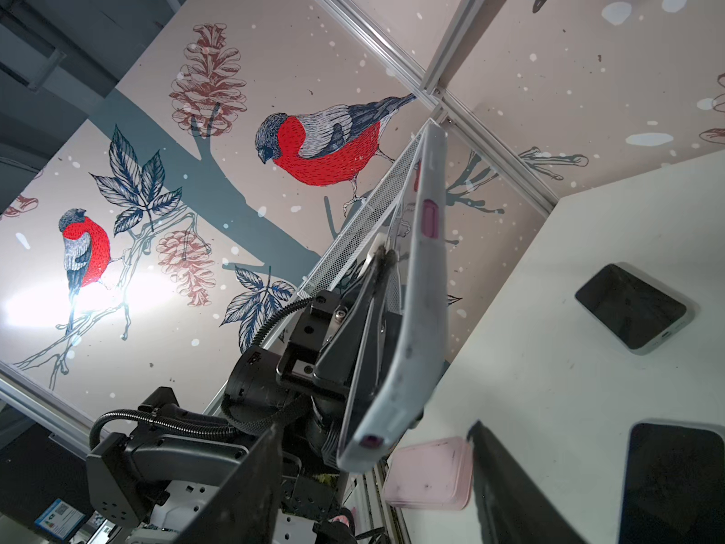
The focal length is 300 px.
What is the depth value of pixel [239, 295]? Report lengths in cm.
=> That's 71.9 centimeters.
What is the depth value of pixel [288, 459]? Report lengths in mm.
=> About 282 millimeters from the camera.
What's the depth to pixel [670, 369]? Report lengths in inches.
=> About 12.2 inches.
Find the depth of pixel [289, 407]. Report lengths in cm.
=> The camera is 25.7 centimeters from pixel [289, 407].
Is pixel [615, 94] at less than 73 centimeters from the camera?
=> yes
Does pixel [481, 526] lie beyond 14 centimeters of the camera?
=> no
